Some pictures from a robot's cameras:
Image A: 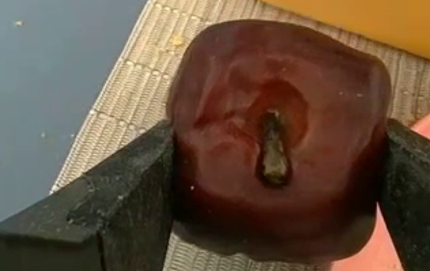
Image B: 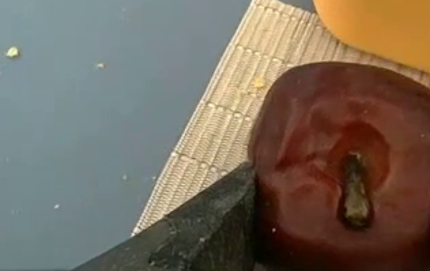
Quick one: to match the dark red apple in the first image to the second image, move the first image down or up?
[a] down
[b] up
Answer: [a]
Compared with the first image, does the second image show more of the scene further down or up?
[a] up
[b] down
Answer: [a]
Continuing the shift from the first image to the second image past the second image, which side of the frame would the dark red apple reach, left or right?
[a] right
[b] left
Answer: [a]
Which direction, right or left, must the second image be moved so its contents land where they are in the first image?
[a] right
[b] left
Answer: [b]
